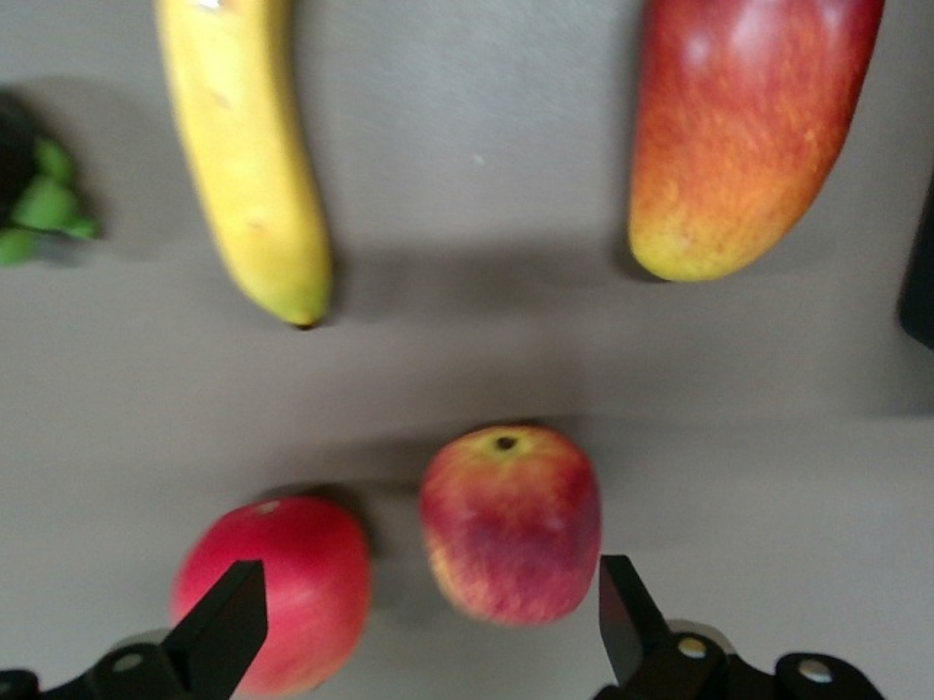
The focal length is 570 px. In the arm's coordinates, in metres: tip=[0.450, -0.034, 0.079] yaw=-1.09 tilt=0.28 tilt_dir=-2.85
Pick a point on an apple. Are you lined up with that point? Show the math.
Apple: pixel (512, 522)
Spot straight below the gripper: (449, 484)
Error right in the picture ≈ 0.022 m
Error up in the picture ≈ -0.007 m
Picture right, in the arm's axes = (cos(yaw), sin(yaw)) = (cos(-1.09), sin(-1.09)) = (0.462, -0.887)
Picture up, in the arm's axes = (-sin(yaw), cos(yaw)) = (0.887, 0.462)
Move = error right * picture right + error up * picture up = 0.022 * (0.462, -0.887) + (-0.007) * (0.887, 0.462) = (0.004, -0.023) m
Target = tip + move = (0.450, -0.034) + (0.004, -0.023) = (0.454, -0.057) m
Distance to move = sqrt(0.004^2 + (-0.023)^2) = 0.023 m
Lined up (within 0.02 m)? 0.023 >= 0.02, so no
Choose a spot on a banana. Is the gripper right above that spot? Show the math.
Banana: pixel (240, 146)
Spot straight below the gripper: (449, 484)
Error right in the picture ≈ -0.064 m
Error up in the picture ≈ 0.117 m
Picture right, in the arm's axes = (cos(yaw), sin(yaw)) = (cos(-1.09), sin(-1.09)) = (0.462, -0.887)
Picture up, in the arm's axes = (-sin(yaw), cos(yaw)) = (0.887, 0.462)
Move = error right * picture right + error up * picture up = -0.064 * (0.462, -0.887) + 0.117 * (0.887, 0.462) = (0.074, 0.111) m
Target = tip + move = (0.450, -0.034) + (0.074, 0.111) = (0.524, 0.077) m
Distance to move = sqrt(0.074^2 + 0.111^2) = 0.133 m
Lined up (within 0.02 m)? 0.133 >= 0.02, so no
